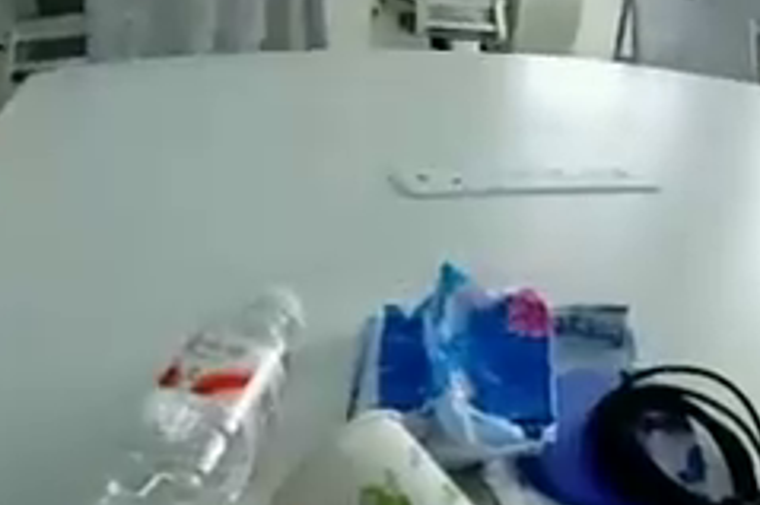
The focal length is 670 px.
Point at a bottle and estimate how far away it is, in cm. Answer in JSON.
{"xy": [211, 404], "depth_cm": 27.5}
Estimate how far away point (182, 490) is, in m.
0.264
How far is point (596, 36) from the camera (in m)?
3.587
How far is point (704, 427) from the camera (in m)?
0.343
